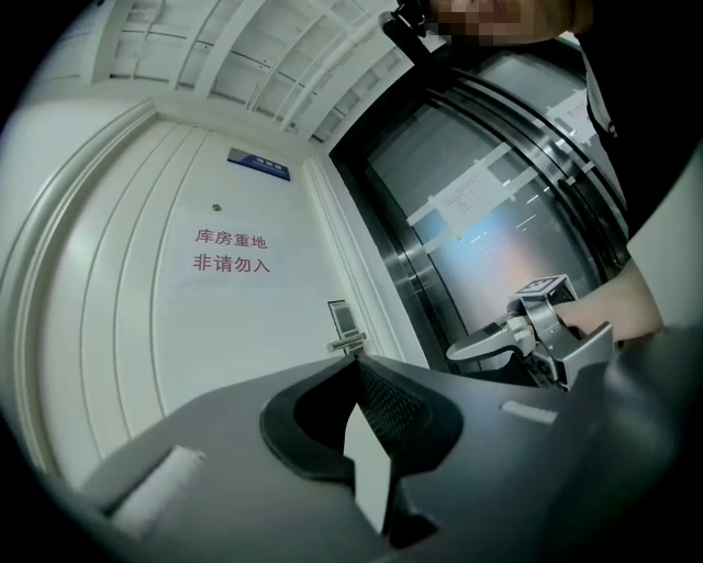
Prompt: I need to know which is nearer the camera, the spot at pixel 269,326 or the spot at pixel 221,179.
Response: spot at pixel 269,326

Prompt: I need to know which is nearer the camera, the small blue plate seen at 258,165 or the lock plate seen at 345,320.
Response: lock plate

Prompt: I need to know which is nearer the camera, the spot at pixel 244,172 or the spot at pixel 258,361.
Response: spot at pixel 258,361

